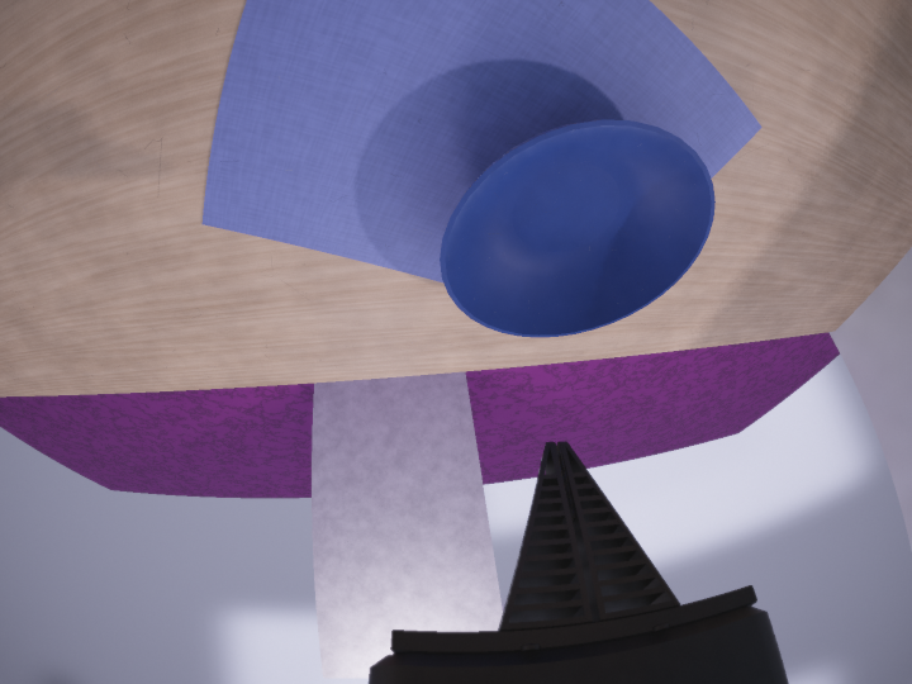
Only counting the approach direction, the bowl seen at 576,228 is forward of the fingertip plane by 0.17m.
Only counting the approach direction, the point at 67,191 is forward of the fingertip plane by 0.10m.
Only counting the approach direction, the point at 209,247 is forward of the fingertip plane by 0.14m.
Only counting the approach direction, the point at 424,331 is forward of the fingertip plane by 0.20m.
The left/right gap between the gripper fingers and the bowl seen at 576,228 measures 0.05m right.
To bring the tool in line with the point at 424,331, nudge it left.
